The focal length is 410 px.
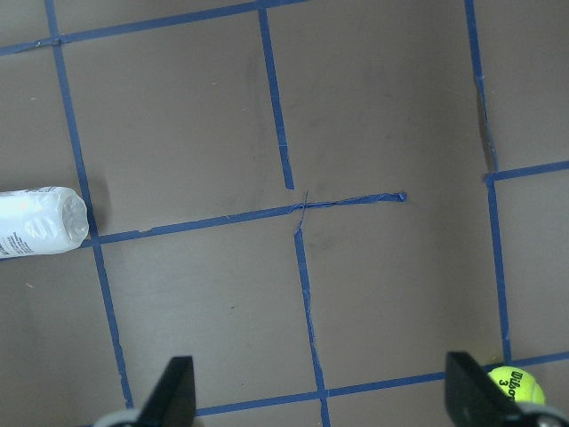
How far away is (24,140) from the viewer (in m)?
0.492

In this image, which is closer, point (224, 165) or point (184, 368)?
point (184, 368)

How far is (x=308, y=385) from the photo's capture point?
0.530m

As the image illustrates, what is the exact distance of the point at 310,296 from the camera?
20.32 inches

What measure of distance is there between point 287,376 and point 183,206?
25.3 centimetres

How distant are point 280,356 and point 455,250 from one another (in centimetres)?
25.6

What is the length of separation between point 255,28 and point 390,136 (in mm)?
202

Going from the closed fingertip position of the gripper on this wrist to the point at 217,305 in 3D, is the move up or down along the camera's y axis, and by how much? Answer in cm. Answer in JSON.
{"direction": "down", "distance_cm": 5.6}

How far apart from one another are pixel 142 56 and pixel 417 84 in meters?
0.323

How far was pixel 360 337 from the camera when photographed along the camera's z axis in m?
0.523

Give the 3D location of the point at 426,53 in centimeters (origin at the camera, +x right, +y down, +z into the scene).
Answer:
(16.4, -18.8, 48.1)

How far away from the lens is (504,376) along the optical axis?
1.623 ft

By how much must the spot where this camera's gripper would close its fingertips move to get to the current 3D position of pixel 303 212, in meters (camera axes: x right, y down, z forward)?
(0.010, -0.061, 0.343)

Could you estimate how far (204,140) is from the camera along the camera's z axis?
492mm

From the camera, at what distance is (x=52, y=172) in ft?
1.629

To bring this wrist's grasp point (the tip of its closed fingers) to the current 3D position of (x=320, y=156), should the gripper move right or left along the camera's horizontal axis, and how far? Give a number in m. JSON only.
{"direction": "right", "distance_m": 0.029}

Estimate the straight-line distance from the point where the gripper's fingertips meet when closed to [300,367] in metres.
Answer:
0.392

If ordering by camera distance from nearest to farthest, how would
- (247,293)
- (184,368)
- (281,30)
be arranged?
(184,368), (281,30), (247,293)

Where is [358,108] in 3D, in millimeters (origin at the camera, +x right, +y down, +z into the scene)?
(86, -126, 488)

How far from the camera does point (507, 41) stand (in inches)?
18.87

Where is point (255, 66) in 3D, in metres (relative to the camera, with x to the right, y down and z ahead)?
(-0.035, -0.174, 0.482)

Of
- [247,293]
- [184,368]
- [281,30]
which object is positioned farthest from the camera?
[247,293]

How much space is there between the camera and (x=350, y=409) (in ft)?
1.755

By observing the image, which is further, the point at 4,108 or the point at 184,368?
the point at 4,108

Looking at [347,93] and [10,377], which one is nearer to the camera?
[347,93]

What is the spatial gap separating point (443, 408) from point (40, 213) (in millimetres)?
536

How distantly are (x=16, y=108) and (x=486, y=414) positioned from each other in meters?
0.559
